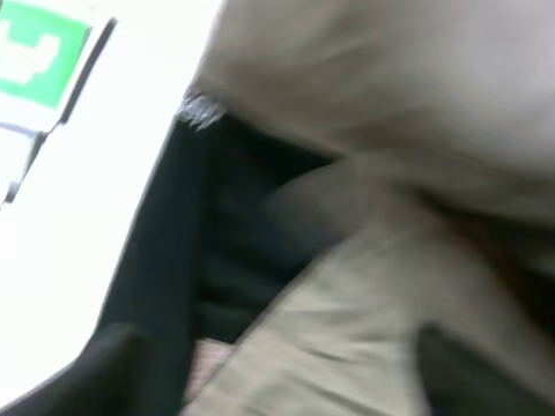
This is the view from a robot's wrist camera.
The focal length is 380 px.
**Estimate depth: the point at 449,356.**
73 millimetres, roughly.

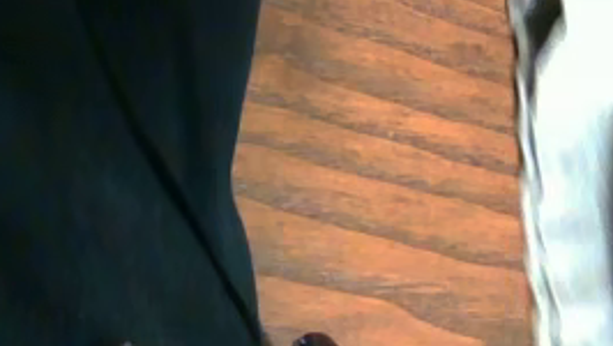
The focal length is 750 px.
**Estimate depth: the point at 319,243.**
184 millimetres, roughly.

